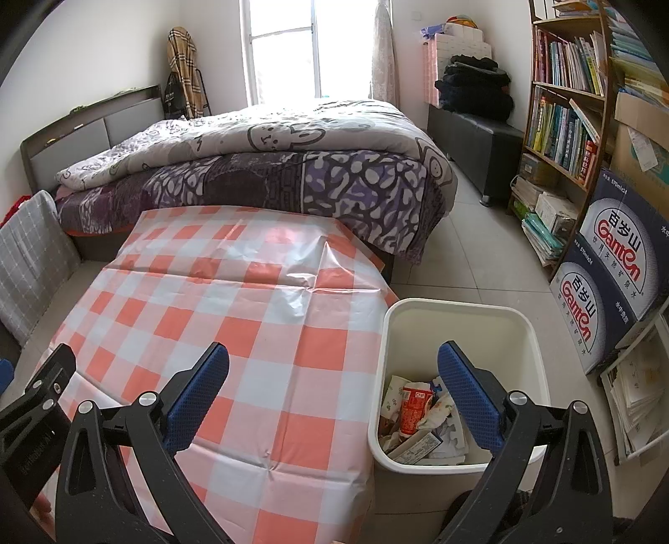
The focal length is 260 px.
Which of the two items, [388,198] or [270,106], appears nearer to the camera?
[388,198]

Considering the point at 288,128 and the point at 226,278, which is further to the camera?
the point at 288,128

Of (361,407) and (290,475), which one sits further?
(361,407)

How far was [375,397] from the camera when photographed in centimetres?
24.4

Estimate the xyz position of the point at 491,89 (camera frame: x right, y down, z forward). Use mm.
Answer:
(1017, -1197, 1116)

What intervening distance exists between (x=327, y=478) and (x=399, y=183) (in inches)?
20.49

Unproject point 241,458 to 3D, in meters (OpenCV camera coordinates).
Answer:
(-0.094, 0.184, 0.197)

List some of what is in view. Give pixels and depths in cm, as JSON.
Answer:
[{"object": "white bin", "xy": [460, 310], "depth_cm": 32.9}, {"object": "trash", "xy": [422, 419], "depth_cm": 36.5}]

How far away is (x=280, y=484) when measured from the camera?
179mm

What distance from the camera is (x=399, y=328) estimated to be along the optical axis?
36.0 centimetres

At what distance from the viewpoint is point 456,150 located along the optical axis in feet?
4.54

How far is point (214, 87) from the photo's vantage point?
6.616 feet

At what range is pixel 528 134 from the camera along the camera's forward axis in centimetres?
75.9

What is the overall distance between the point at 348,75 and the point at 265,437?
8.931 feet

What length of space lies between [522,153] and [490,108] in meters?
0.69

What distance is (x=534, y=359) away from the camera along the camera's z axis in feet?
0.83

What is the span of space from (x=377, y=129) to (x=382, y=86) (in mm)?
1849

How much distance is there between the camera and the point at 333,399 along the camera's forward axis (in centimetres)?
24.9
